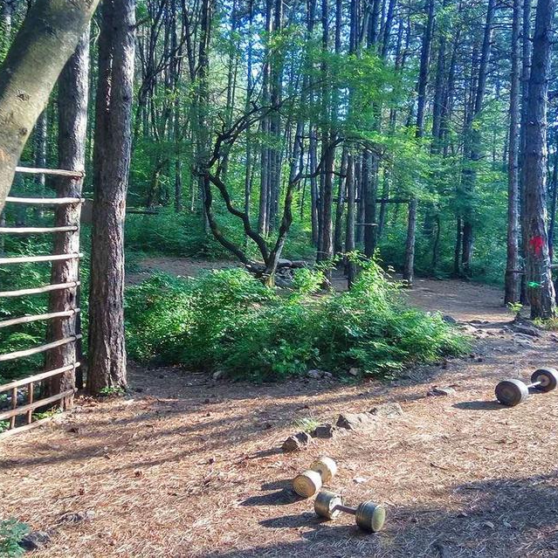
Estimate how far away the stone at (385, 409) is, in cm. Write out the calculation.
Edges: (367, 412), (401, 406)
Real size ≈ 32.4 cm
Apparent size = √((401 − 367)² + (412 − 406)²) = 35 px
Focal length ≈ 600 px
Depth = focal length × real size / apparent size = 600 × 32.4 / 35 = 555.4 cm
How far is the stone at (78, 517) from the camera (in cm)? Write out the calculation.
Edges: (60, 519), (95, 514)
Real size ≈ 24.0 cm
Apparent size = √((95 − 60)² + (519 − 514)²) = 35 px
Depth = focal length × real size / apparent size = 600 × 24.0 / 35 = 411.4 cm
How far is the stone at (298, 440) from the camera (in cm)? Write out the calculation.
Edges: (281, 448), (310, 436)
Real size ≈ 25.7 cm
Apparent size = √((310 − 281)² + (448 − 436)²) = 31 px
Depth = focal length × real size / apparent size = 600 × 25.7 / 31 = 497.4 cm
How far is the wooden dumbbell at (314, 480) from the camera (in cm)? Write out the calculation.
Edges: (295, 493), (335, 461)
Real size ≈ 33.9 cm
Apparent size = √((335 − 295)² + (493 − 461)²) = 51 px
Depth = focal length × real size / apparent size = 600 × 33.9 / 51 = 398.8 cm
